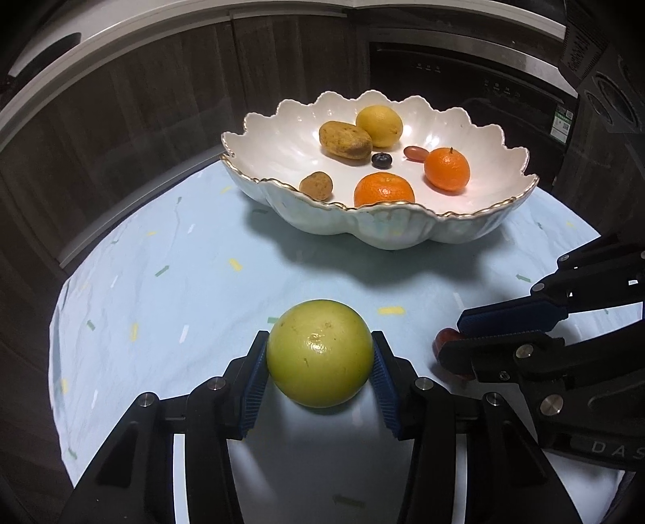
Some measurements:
Assuming identical actual sizes, which would cover more pixels: the tangerine at x=381, y=186 or the blueberry at x=381, y=161?

the tangerine

With focus locked on the tangerine at x=381, y=186, does the lemon at x=381, y=122 sit behind the focus or in front of the focus?

behind the focus

Does the green apple at x=319, y=346 miss out on being the more distant of it and the lemon at x=381, y=122 from the lens?

yes

